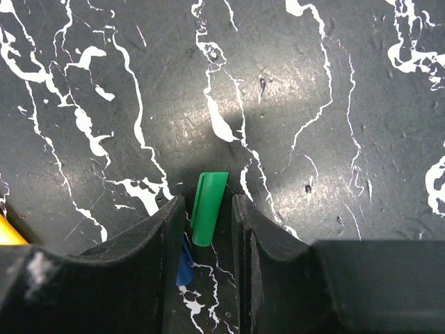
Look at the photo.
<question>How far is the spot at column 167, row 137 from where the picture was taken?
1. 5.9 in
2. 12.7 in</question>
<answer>1.</answer>
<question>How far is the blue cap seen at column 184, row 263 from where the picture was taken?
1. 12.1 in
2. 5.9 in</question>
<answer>2.</answer>
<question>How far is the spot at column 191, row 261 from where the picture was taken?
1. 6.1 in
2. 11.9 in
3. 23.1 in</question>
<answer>1.</answer>
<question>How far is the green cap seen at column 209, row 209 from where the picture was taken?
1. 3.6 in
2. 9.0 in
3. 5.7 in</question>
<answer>3.</answer>
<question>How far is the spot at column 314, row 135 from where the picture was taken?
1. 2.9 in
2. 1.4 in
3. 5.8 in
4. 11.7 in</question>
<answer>3.</answer>
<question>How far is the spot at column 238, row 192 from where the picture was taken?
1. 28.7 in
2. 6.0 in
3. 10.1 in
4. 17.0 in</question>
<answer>2.</answer>
